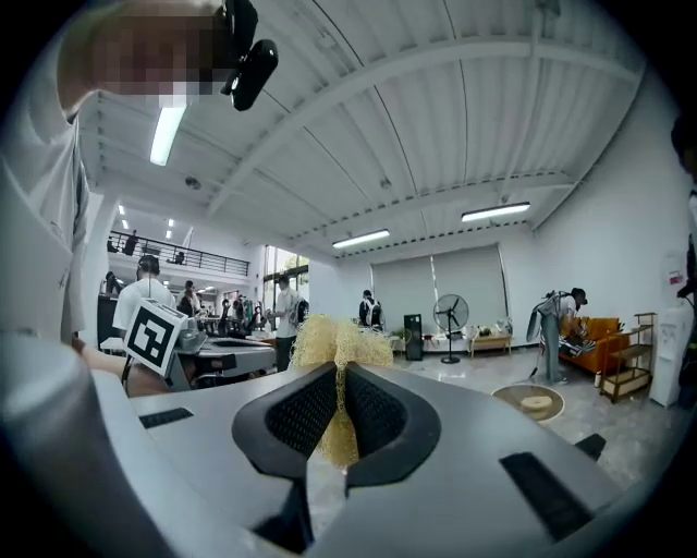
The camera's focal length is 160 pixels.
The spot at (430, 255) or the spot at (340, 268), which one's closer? The spot at (430, 255)
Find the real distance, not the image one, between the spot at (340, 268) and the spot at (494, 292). 4.24 m
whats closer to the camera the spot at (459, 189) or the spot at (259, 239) The spot at (459, 189)
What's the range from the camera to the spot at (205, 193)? 1.72 m
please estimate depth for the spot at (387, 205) 2.56 m
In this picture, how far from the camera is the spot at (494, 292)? 3.17 m
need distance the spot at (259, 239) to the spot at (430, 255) 4.01 m
